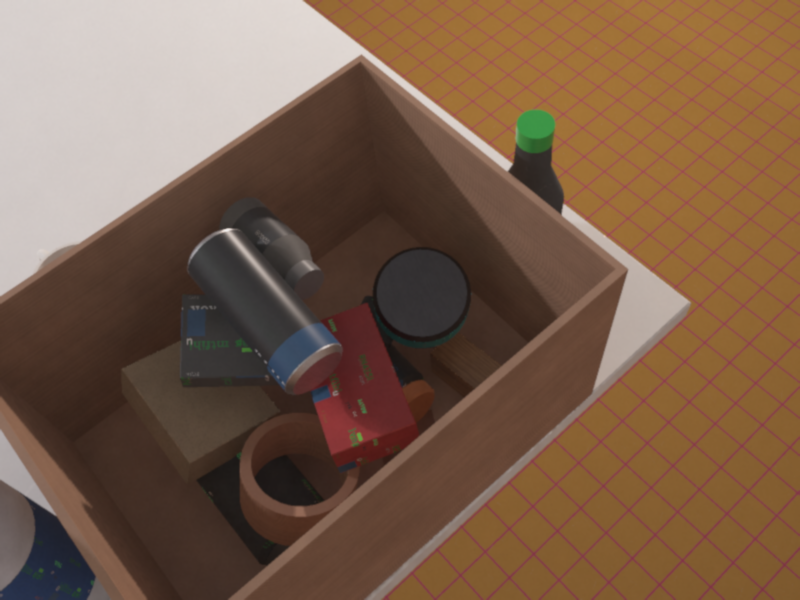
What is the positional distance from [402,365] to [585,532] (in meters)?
0.777

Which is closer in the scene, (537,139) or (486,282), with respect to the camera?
(537,139)

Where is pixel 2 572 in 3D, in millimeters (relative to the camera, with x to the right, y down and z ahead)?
(-270, 185, 578)

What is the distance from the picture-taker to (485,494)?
758mm

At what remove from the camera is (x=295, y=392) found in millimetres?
626

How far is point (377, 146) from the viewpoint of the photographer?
81.5 centimetres

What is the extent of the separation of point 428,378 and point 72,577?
1.145ft

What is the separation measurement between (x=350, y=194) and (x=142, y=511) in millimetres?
357

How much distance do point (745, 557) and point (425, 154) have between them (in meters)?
0.973

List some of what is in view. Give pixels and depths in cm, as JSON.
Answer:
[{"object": "can", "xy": [421, 297], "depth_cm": 72.6}]

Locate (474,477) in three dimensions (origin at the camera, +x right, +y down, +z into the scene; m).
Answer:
(0.061, 0.146, 0.698)

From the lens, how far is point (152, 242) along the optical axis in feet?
2.292

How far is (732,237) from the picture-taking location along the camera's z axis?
1655mm

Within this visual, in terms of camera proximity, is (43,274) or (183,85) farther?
(183,85)

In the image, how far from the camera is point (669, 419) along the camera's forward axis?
1481 millimetres

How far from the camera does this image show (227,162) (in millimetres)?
697

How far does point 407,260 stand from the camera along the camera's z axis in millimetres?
735
